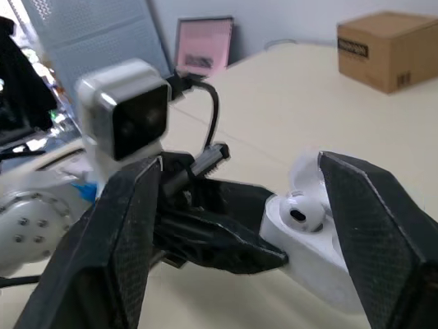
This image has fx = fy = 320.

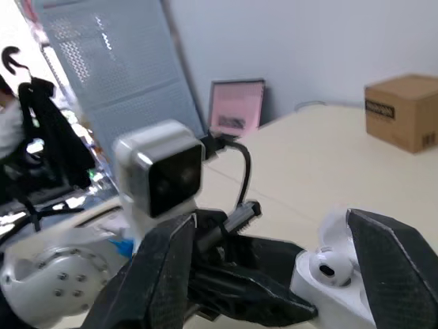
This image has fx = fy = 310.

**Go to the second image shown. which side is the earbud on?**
Right.

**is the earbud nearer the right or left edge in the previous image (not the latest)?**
Right.

